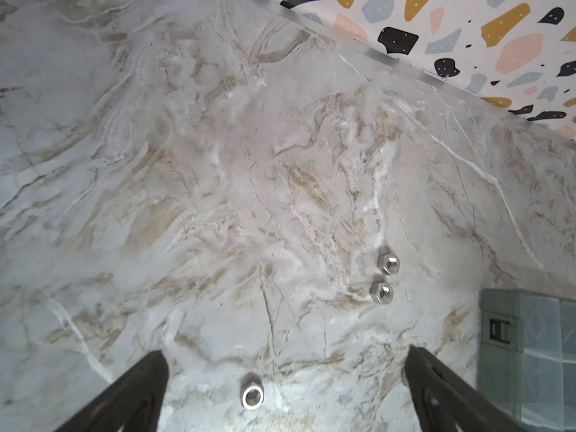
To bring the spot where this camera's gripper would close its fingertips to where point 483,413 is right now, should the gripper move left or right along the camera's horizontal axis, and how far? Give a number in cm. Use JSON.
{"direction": "right", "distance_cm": 5.1}

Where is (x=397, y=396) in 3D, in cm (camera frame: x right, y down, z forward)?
(13.3, 20.5, 28.5)

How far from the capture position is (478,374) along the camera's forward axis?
32.6 cm

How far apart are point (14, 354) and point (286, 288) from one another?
0.230m

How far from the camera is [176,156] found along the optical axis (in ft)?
0.817

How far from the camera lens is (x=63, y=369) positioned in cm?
19.6

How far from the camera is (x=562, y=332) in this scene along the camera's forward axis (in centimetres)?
34.5

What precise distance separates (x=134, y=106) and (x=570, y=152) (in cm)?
73.2

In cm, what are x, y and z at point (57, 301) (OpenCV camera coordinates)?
(-19.5, 6.7, 20.2)

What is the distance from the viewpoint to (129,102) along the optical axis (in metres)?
0.243

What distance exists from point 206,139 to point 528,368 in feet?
1.640

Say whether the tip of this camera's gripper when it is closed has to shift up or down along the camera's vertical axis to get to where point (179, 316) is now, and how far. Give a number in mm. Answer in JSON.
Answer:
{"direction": "down", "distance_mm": 35}

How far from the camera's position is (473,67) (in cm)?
39.1

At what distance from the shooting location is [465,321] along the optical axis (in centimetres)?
33.4

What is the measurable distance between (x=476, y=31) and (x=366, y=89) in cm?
16.6

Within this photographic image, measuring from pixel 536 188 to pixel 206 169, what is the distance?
1.791 feet

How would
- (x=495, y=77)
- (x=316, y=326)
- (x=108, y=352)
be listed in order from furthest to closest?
(x=495, y=77), (x=316, y=326), (x=108, y=352)

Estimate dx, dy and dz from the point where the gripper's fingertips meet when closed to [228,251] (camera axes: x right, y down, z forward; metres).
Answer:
(-0.061, -0.020, 0.159)

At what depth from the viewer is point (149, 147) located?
0.795ft

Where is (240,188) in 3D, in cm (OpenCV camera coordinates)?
(-5.1, -2.7, 26.4)

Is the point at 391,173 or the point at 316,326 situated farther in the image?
the point at 391,173

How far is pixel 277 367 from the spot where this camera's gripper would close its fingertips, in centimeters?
18.3

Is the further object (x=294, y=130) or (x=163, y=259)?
(x=294, y=130)

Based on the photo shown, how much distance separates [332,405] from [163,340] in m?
0.190

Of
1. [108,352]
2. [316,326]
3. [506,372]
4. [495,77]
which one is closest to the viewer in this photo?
[108,352]

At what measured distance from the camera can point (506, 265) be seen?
0.375 meters
